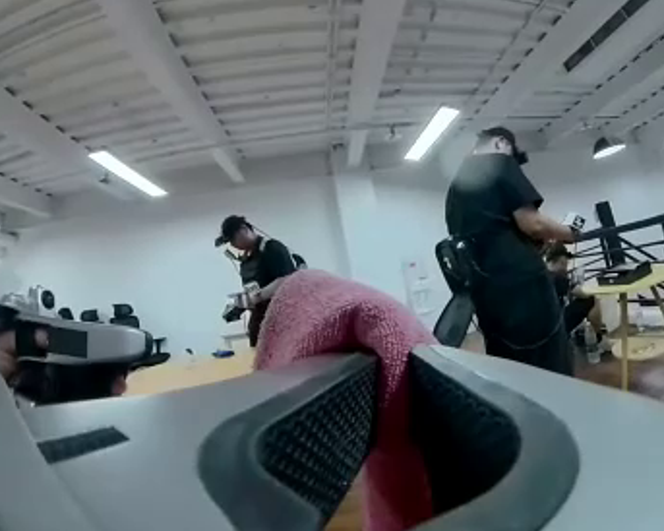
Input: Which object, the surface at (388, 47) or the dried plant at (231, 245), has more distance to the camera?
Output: Not found.
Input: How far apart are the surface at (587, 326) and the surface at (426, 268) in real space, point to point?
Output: 231cm.
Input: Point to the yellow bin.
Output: Not in this picture.
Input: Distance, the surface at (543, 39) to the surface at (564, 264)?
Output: 232cm.
